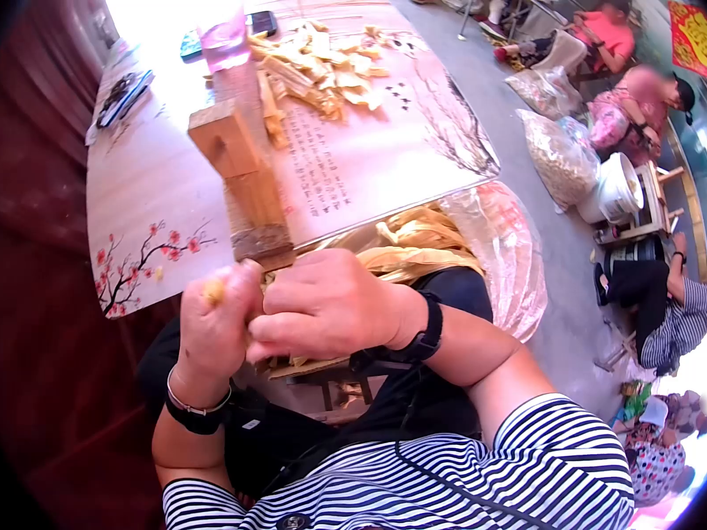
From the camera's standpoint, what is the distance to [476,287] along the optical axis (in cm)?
35.5

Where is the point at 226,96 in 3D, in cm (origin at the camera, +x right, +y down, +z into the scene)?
(-16.0, -20.4, 26.1)

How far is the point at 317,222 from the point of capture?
0.294 meters

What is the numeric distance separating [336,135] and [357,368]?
0.888ft

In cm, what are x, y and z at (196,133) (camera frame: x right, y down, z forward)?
(-12.1, -9.7, 16.4)

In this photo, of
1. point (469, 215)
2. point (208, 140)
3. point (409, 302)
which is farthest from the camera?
point (469, 215)

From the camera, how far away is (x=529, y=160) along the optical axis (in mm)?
1016

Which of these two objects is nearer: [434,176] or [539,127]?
[434,176]

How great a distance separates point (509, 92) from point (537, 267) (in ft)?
3.890

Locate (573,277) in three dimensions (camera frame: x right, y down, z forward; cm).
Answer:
(103.9, 7.9, 97.3)

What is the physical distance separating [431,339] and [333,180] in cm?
20.2

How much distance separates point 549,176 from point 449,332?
45.48 inches

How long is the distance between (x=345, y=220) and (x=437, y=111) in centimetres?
22.3

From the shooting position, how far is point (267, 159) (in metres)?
0.266

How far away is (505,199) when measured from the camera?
0.460 metres

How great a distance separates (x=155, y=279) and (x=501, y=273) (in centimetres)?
50.5

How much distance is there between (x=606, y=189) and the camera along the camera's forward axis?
829mm

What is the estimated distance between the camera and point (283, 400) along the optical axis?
0.745m

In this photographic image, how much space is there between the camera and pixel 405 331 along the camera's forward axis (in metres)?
0.226

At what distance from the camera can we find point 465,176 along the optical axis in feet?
1.104

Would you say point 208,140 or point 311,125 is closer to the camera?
point 208,140

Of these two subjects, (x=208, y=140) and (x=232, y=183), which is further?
(x=232, y=183)

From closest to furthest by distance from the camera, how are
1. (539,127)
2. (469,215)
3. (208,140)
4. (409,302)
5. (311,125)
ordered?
1. (208,140)
2. (409,302)
3. (311,125)
4. (469,215)
5. (539,127)
